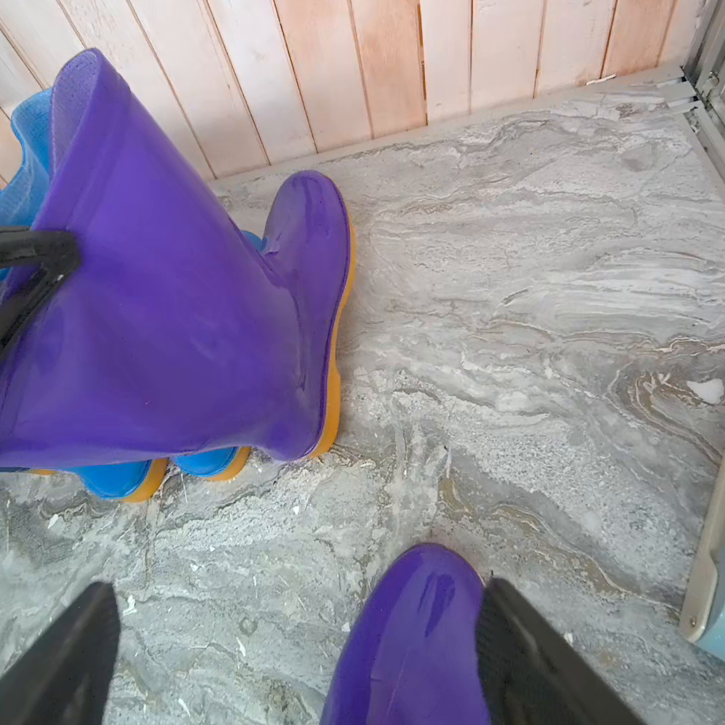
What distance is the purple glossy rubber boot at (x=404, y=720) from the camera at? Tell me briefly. Depth: 269 millimeters.
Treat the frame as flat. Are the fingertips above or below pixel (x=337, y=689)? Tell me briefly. The fingertips appear above pixel (x=337, y=689) in the frame.
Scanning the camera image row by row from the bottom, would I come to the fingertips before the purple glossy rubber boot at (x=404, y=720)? No.
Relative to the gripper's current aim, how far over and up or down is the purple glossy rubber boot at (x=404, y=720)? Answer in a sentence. Translate 56 millimeters right and 212 millimeters down.
